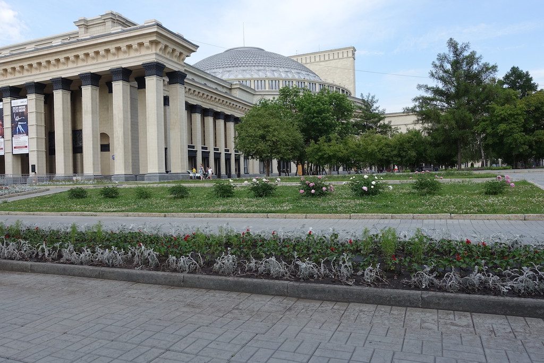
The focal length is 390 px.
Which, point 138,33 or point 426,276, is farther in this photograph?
point 138,33

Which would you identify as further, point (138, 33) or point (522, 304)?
point (138, 33)

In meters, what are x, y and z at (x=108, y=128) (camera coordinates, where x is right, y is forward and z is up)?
(-19.47, 45.81, 6.31)

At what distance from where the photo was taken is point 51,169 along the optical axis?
48625 millimetres

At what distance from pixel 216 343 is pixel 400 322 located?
215cm

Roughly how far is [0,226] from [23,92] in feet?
151

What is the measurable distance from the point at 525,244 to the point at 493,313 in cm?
253

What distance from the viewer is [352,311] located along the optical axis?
16.3 feet

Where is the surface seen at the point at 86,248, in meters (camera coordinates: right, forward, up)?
(-3.82, 7.96, -1.38)

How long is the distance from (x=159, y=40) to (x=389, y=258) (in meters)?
38.1

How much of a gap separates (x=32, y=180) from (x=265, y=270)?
141ft

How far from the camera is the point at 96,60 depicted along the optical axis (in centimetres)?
4138

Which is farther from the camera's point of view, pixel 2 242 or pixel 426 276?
pixel 2 242

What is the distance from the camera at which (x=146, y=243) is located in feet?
26.4

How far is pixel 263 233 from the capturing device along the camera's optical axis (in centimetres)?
870

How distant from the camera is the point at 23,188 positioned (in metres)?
30.0

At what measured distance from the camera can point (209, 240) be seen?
24.5 ft

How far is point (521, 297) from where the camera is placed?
4.67m

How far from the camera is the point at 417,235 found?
666 centimetres

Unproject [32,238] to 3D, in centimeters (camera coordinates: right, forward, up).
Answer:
(-557, 895, -132)

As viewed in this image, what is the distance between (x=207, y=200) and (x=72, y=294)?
1303cm

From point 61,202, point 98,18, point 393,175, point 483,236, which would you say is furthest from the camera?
point 98,18

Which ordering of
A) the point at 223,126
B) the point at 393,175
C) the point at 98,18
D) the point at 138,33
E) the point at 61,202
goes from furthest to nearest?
the point at 223,126 > the point at 98,18 > the point at 138,33 > the point at 393,175 > the point at 61,202
